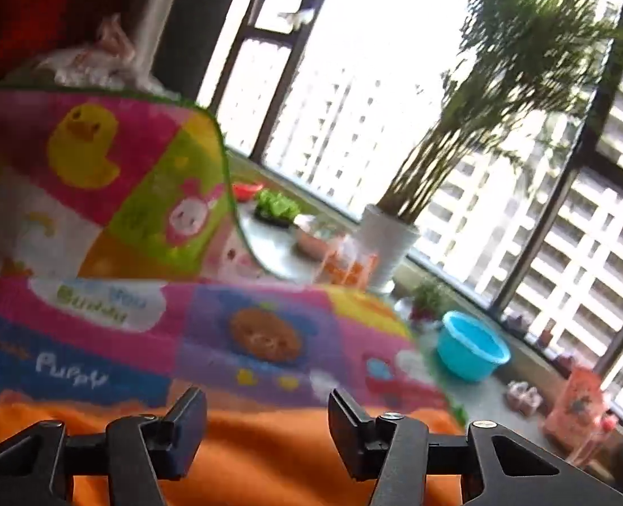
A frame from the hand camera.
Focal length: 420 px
How far into the scene is the surface at x=560, y=145, counting from the camera? [feet]
5.9
Range to the surface at x=277, y=228? [feet]
8.4
How far does the camera sit from the surface at x=599, y=233? [feet]
5.9
The surface at x=292, y=153 and the surface at x=324, y=235: which of them is farther from the lens?
surface at x=292, y=153
